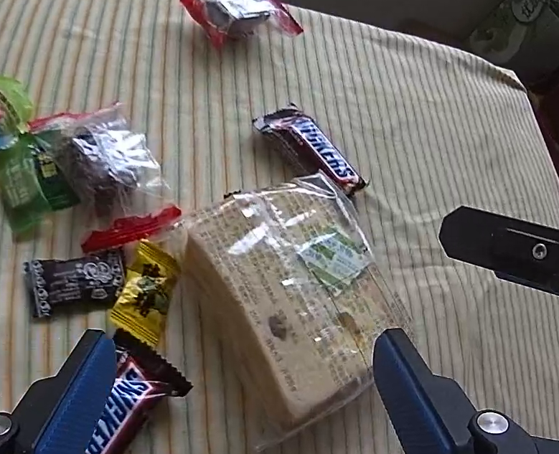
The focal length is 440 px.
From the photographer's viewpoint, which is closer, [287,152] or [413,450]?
[413,450]

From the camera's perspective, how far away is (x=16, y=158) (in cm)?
19.9

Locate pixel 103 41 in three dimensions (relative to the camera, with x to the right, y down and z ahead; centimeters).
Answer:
(-11.3, -12.1, 25.3)

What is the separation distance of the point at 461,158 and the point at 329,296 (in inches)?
8.04

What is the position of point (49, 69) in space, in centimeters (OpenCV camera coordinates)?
(-13.9, -9.6, 23.1)

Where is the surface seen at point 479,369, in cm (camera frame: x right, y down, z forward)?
(13.9, 9.7, 27.2)

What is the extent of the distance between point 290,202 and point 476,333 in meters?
0.17

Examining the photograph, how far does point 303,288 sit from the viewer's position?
205 millimetres

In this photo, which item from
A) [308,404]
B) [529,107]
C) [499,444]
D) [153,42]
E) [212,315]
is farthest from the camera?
[529,107]

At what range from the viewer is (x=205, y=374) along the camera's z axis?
205mm

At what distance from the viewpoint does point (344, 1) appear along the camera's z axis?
775 mm

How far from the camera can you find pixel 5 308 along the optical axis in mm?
178

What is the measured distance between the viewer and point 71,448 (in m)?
0.08

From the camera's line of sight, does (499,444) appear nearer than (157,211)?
Yes

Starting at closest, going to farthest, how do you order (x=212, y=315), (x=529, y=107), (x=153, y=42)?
1. (x=212, y=315)
2. (x=153, y=42)
3. (x=529, y=107)

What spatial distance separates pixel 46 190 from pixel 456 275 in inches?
10.33

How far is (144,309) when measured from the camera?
19.6 cm

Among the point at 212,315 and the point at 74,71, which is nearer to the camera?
the point at 212,315

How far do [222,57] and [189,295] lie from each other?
0.16 m

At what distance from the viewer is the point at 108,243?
203mm

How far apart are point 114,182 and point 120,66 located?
0.325ft

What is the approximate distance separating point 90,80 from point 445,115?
0.28 meters

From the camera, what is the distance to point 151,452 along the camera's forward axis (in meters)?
0.18
